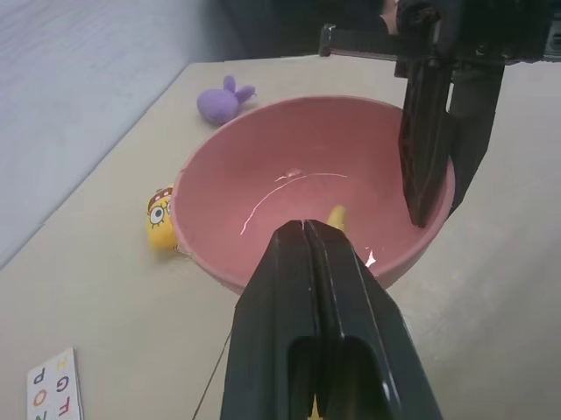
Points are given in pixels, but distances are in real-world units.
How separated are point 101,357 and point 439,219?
32.1cm

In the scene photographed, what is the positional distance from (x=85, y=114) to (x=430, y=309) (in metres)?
0.589

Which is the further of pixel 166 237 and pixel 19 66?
pixel 19 66

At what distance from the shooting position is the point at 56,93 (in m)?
0.528

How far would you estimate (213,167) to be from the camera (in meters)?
0.197

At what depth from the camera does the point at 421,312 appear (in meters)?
0.279

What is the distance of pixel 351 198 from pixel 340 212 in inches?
0.47

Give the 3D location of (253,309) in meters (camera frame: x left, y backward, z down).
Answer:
(0.005, -0.064, 0.018)

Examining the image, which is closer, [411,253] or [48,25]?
[411,253]

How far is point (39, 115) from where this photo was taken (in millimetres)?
512

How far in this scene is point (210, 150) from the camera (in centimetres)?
19.5

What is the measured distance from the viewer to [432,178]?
143mm

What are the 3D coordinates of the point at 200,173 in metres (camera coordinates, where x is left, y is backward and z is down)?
(0.044, -0.190, -0.021)

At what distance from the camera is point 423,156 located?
14.3 centimetres

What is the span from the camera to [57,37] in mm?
517

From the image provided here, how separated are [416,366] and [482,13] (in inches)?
4.76

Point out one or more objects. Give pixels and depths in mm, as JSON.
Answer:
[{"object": "purple toy", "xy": [221, 98], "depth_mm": 544}, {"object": "lettered card", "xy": [52, 395], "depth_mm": 301}, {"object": "bowl", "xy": [298, 179], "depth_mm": 214}, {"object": "small yellow toy", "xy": [159, 221], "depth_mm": 366}]

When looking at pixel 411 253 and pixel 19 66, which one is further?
pixel 19 66
